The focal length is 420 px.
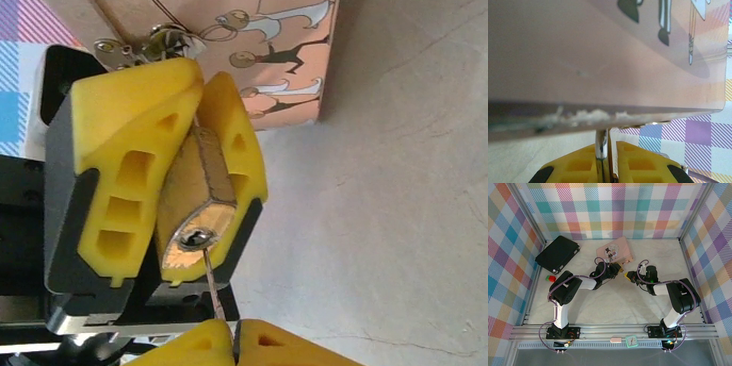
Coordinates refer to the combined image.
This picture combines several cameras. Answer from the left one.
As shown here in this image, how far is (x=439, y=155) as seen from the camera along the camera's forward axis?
166 mm

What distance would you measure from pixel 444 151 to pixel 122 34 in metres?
0.125

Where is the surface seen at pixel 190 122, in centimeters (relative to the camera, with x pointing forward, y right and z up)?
(10.9, -1.4, 1.6)

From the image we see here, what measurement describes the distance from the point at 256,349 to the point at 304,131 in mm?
207

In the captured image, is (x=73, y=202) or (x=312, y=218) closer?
(x=73, y=202)

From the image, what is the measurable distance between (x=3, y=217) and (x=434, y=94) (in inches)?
6.54

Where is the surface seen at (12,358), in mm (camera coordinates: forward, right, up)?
(174, -100, -75)

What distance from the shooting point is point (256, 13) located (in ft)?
0.432

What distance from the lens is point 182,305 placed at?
0.147 meters

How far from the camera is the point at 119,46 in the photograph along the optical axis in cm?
13.9

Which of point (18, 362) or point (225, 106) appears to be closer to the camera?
point (225, 106)

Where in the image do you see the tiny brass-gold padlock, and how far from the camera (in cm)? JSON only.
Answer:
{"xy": [194, 230], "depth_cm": 10.4}

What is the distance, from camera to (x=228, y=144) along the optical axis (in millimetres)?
115

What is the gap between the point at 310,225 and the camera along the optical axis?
26.1cm

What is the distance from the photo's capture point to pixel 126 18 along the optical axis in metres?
0.128

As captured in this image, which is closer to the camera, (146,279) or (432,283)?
(146,279)

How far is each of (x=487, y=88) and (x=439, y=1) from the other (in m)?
0.043

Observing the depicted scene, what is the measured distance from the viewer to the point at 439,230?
16.6 centimetres

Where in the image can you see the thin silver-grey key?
(213, 292)
